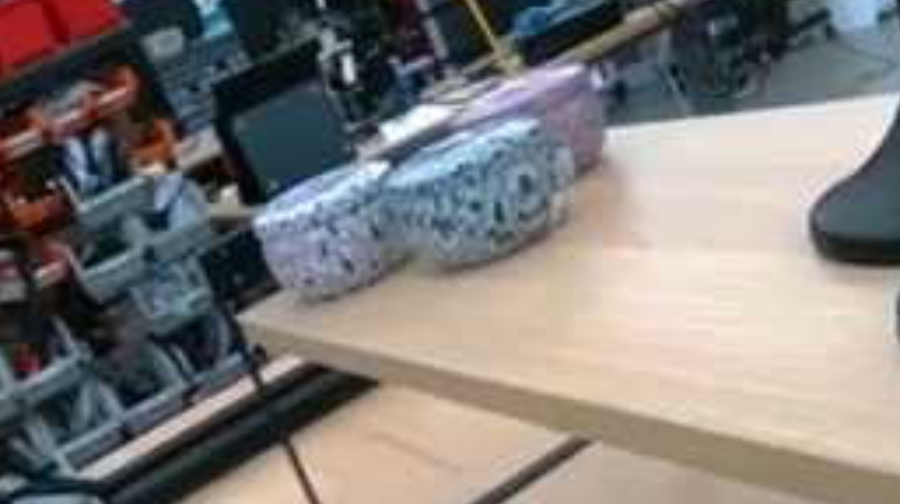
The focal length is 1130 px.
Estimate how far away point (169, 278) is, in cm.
241.8
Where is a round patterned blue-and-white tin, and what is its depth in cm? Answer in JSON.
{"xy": [481, 201], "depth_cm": 39.6}
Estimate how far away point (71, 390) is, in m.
2.41
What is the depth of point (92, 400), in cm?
242.9
